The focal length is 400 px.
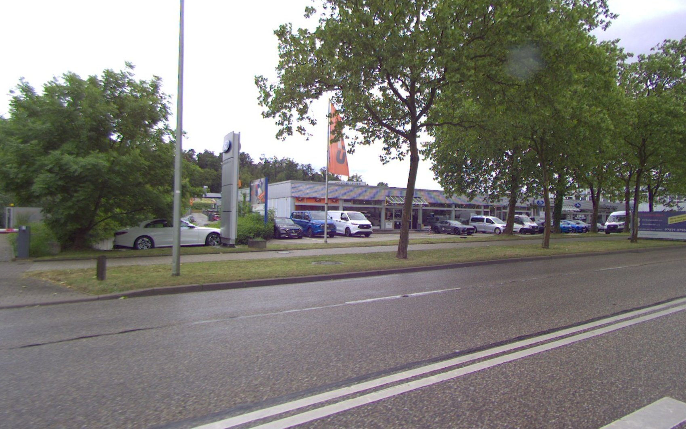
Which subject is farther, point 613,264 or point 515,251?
point 515,251

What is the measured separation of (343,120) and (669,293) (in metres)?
11.1

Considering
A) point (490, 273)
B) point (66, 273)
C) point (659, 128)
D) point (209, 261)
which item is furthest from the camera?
point (659, 128)

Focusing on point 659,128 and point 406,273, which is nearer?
point 406,273

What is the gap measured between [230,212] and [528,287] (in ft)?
39.0

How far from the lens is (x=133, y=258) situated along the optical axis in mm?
12649

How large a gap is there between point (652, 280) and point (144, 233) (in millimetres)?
17674

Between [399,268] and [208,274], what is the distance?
5.61 meters

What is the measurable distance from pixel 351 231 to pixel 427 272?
71.6ft

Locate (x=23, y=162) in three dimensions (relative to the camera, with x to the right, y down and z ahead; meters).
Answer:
(-10.20, -1.59, 12.73)

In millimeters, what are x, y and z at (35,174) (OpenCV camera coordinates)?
(-9944, -1233, 12885)

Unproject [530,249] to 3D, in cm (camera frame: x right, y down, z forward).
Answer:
(789, 142, 1668)

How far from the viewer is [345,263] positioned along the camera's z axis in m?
12.0

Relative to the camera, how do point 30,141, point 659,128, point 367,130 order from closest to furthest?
point 30,141 < point 367,130 < point 659,128

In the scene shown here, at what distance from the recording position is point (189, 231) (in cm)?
1825

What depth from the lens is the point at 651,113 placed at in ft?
68.0

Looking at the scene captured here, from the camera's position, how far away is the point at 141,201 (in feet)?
55.2

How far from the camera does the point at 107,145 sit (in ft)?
50.4

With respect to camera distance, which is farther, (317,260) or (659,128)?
(659,128)

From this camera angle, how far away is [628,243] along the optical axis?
21.4 metres

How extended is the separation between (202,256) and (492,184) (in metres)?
23.3

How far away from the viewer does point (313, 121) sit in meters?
16.7

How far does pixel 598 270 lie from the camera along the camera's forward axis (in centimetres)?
1098
